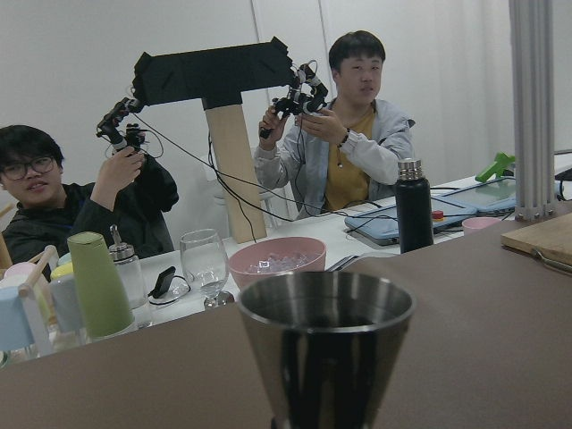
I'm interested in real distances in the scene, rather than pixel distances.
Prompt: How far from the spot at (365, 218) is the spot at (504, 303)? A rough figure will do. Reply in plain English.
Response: The estimated distance from the spot at (365, 218) to the spot at (504, 303) is 0.68 m.

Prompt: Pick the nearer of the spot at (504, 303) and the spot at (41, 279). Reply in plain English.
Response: Between the spot at (504, 303) and the spot at (41, 279), the one closer to the camera is the spot at (504, 303).

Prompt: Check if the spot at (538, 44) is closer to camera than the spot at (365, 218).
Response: Yes.

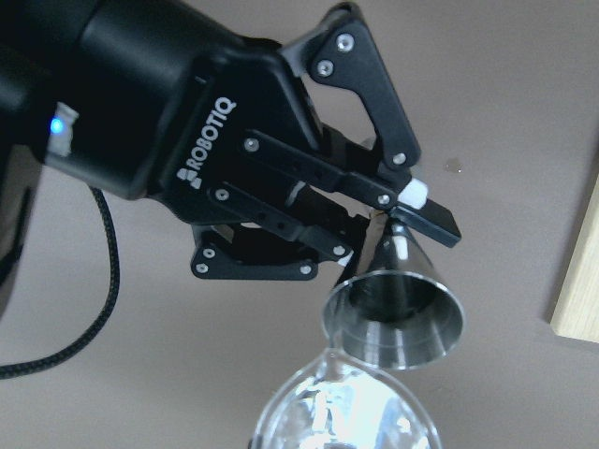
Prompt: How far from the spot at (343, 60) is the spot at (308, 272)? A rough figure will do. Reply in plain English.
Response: The estimated distance from the spot at (343, 60) to the spot at (308, 272) is 0.10 m.

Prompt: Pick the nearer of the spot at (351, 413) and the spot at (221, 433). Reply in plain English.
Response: Between the spot at (351, 413) and the spot at (221, 433), the one closer to the camera is the spot at (351, 413).

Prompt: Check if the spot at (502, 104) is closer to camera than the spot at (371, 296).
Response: No.

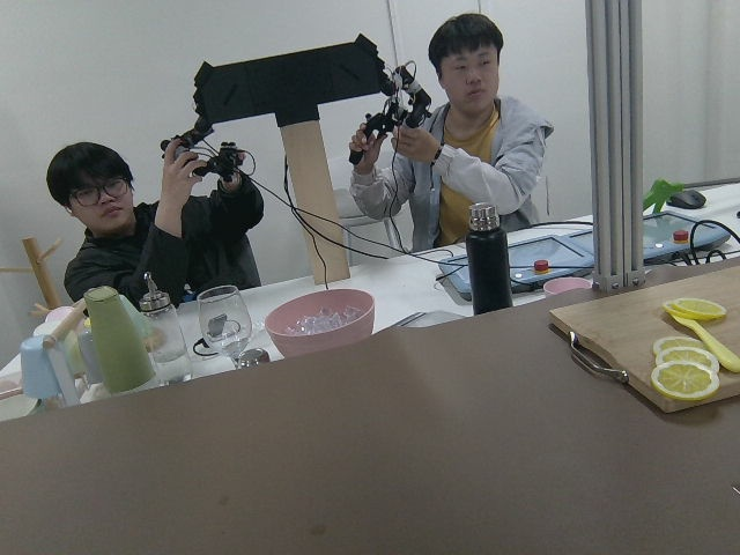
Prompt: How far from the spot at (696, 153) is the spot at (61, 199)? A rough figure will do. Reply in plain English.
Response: The estimated distance from the spot at (696, 153) to the spot at (61, 199) is 2.66 m.

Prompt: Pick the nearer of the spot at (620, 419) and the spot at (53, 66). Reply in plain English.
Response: Between the spot at (620, 419) and the spot at (53, 66), the one closer to the camera is the spot at (620, 419).

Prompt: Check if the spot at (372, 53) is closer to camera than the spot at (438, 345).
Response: No.

